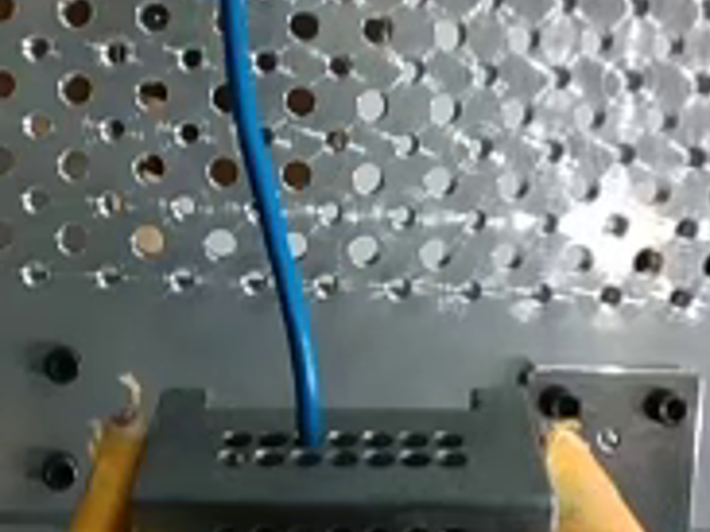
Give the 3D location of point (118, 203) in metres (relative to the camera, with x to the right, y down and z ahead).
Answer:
(-0.065, -0.017, 0.318)

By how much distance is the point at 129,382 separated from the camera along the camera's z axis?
1.050ft

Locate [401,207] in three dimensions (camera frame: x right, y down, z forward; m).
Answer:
(0.013, -0.016, 0.323)

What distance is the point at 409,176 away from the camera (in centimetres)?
32.1

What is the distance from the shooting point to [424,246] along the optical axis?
12.82 inches

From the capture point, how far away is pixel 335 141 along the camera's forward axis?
321mm

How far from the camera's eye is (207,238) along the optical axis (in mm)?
318

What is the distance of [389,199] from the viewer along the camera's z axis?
1.054 ft

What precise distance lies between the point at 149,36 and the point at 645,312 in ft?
0.515

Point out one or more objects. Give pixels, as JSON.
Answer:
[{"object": "grey rectangular connector block", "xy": [343, 471]}]

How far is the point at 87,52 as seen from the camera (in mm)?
309

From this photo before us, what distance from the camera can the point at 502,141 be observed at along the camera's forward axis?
322mm

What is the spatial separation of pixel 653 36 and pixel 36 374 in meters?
0.192

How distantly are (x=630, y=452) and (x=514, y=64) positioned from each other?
113 mm

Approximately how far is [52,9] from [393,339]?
5.01 inches
